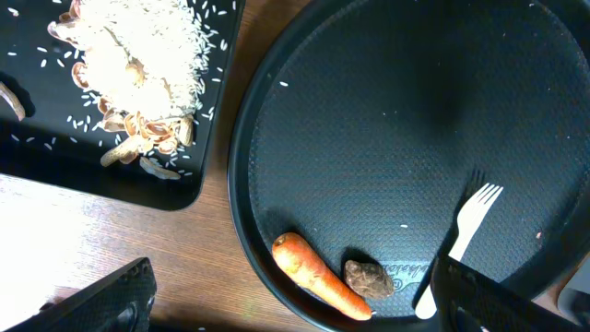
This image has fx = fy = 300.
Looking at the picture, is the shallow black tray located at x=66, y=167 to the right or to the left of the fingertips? Left
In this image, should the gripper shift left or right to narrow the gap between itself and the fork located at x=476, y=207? Right
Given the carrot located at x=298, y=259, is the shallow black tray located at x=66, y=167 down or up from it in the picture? Up
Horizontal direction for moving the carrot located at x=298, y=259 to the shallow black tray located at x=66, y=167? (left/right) Left
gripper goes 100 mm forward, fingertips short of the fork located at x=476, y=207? Yes
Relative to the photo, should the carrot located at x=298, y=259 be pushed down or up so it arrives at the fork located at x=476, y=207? Up
